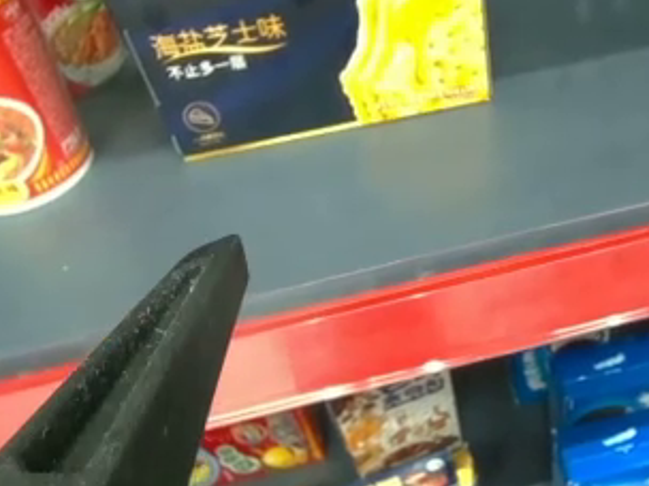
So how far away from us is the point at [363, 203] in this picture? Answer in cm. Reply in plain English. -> 32.1 cm.
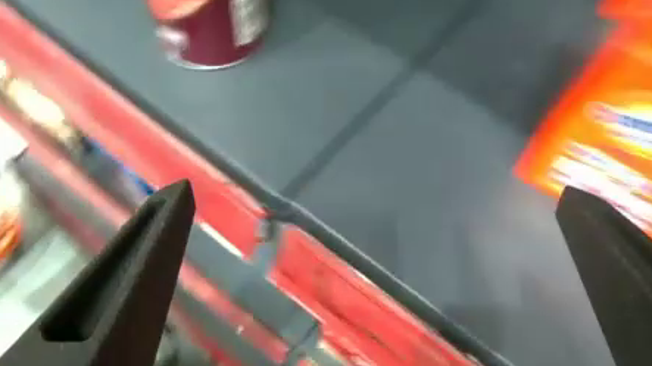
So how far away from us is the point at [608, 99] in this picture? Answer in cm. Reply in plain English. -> 20.4 cm.
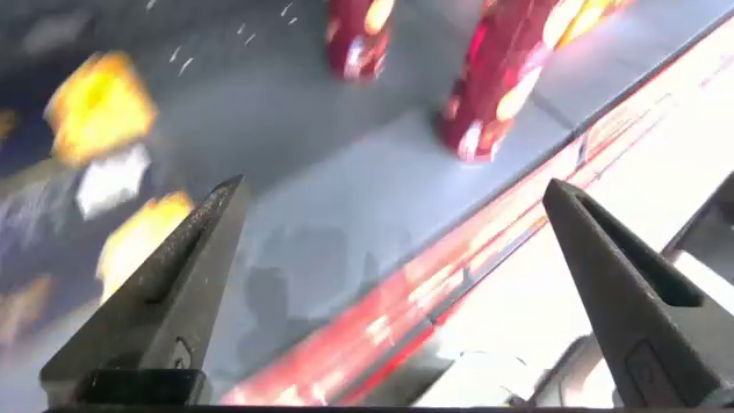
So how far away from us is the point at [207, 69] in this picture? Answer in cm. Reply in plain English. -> 40.3 cm.
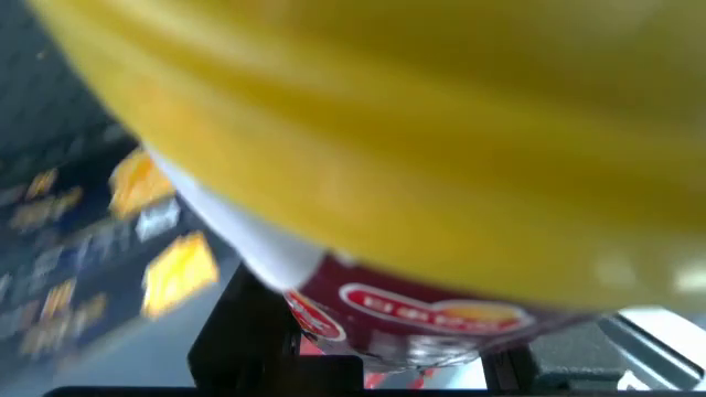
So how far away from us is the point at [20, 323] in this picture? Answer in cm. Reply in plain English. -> 26.3 cm.
